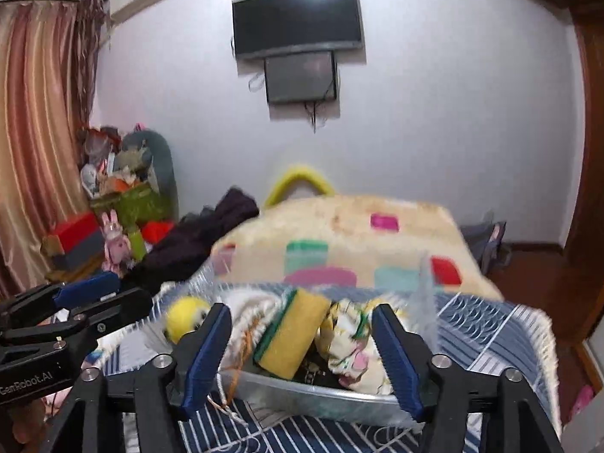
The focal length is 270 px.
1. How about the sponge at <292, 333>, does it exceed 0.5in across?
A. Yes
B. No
A. Yes
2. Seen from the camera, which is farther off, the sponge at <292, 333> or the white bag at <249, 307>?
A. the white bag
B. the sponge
A. the white bag
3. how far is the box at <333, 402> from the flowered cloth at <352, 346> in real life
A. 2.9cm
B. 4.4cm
B. 4.4cm
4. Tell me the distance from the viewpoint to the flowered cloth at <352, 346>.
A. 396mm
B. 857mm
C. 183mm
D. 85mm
C. 183mm
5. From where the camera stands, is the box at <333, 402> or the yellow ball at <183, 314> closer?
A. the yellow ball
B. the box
B. the box
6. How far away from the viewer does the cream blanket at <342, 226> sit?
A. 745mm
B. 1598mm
A. 745mm
